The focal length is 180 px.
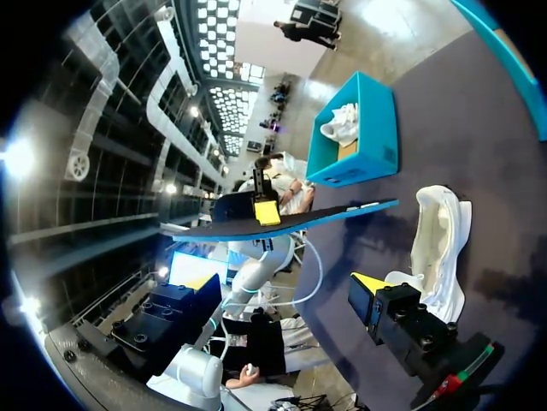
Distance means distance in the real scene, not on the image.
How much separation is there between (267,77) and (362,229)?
766.7 centimetres

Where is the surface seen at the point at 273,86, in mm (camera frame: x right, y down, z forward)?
(-528, -5145, 6222)

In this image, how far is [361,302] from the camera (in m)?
0.09

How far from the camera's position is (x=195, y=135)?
670.5 centimetres

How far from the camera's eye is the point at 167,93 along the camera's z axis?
12.835 ft

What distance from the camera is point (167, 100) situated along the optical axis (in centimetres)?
409.6

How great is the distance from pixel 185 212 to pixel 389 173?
8.04 meters

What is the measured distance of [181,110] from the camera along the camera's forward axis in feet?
16.70

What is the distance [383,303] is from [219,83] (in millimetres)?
8513

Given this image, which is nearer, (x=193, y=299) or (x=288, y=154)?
(x=193, y=299)

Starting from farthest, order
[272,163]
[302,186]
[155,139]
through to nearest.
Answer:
[155,139] > [272,163] > [302,186]

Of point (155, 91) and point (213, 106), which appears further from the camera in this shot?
point (213, 106)

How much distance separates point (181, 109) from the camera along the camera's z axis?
5075 mm

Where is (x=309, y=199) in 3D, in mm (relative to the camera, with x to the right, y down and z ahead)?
(205, -91, 1524)

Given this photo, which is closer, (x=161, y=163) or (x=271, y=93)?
(x=161, y=163)

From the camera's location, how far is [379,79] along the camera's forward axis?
1.52m

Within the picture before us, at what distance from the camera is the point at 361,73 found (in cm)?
38.7

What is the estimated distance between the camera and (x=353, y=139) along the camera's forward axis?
2.001 ft

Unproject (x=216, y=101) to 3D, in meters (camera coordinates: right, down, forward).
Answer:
(-3.096, -4.883, 6.575)

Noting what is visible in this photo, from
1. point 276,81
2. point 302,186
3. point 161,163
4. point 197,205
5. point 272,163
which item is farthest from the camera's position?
point 197,205

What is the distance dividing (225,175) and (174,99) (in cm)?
411.8

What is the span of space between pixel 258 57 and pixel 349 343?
6.74 m

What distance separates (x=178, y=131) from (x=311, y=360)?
716.5cm
